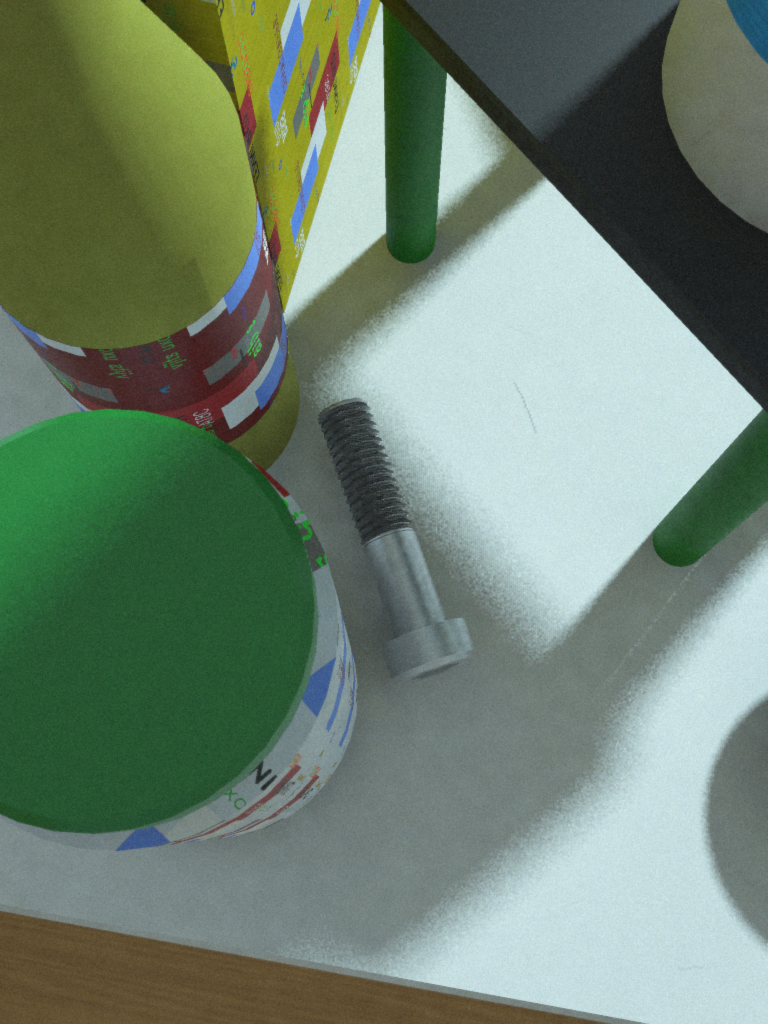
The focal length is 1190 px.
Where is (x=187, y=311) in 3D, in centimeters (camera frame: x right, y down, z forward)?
(-3.9, -4.0, 23.7)

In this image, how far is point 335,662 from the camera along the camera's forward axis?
216 millimetres

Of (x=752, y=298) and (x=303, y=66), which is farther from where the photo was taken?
(x=303, y=66)

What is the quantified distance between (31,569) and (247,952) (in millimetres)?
166

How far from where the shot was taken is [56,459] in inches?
8.01

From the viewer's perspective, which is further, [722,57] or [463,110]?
[463,110]

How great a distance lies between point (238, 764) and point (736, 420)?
8.70 inches

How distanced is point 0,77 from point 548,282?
22.1 cm

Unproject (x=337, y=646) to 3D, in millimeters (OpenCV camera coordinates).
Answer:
(-9, 25, 218)

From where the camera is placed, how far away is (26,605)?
197mm

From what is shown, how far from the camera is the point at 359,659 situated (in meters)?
0.340

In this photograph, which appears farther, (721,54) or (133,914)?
(133,914)

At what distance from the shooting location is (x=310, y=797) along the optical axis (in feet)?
1.040

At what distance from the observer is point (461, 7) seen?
0.810ft

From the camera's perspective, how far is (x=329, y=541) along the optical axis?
13.74 inches

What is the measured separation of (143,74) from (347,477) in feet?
0.519

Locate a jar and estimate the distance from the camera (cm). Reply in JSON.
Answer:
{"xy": [160, 637], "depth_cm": 19.6}

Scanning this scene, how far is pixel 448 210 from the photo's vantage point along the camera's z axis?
37.5cm
